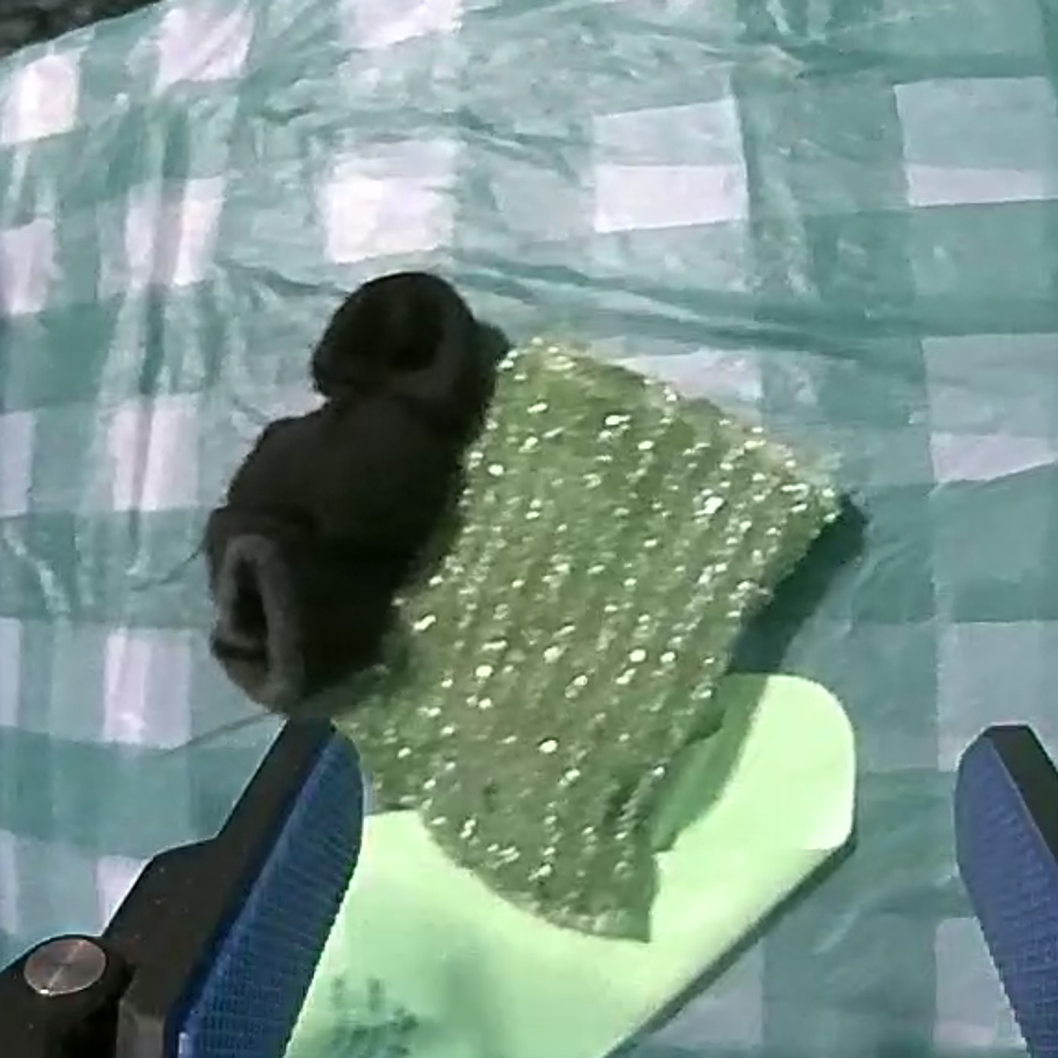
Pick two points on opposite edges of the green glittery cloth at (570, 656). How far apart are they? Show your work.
Actual span ≈ 10.5 cm
Endpoints: (474, 872), (687, 397)
Span in the image = √((687 - 474)² + (872 - 397)²) = 521 px
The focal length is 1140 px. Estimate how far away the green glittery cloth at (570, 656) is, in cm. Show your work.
Depth = focal length · actual span / span in the image = 1140 · 10.5 / 521 = 23.0 cm
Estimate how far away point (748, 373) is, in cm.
23.9
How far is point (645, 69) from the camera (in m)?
0.26
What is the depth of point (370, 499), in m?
0.22
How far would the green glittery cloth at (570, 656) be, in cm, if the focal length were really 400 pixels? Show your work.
Depth = focal length · actual span / span in the image = 400 · 10.5 / 521 = 8.1 cm
